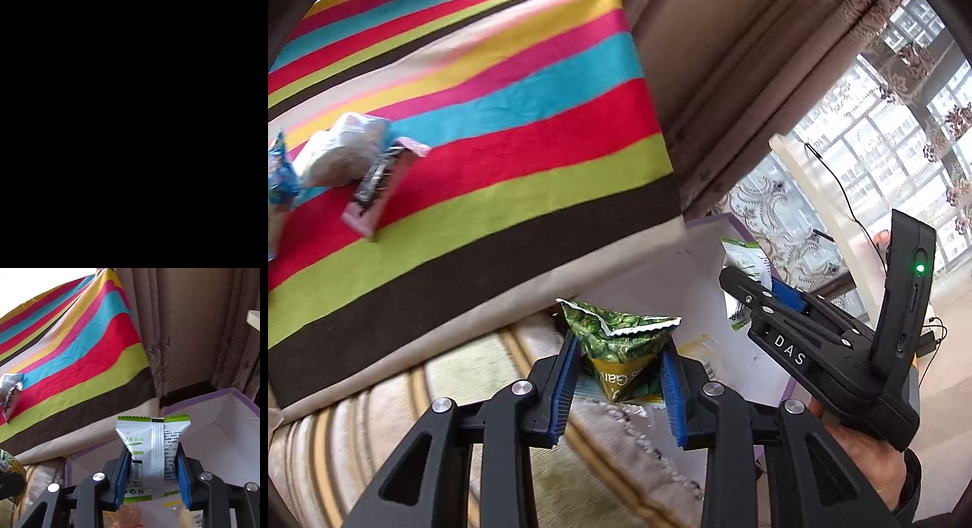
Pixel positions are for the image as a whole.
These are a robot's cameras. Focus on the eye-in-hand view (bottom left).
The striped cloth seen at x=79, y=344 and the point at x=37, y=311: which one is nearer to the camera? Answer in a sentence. In the comparison between the striped cloth seen at x=79, y=344 and the point at x=37, y=311, the closer to the camera is the striped cloth seen at x=79, y=344.
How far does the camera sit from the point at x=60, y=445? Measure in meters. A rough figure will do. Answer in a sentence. The distance from the camera to the point at x=60, y=445 is 0.19 meters.
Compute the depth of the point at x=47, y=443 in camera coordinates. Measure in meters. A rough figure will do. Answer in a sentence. The point at x=47, y=443 sits 0.19 meters from the camera.
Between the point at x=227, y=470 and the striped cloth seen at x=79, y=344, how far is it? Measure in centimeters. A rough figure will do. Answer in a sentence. A straight line from the striped cloth seen at x=79, y=344 to the point at x=227, y=470 would be 40 centimeters long.
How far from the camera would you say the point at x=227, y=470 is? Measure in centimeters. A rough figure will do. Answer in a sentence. The point at x=227, y=470 appears at a camera distance of 24 centimeters.
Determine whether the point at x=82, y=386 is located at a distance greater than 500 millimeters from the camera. no
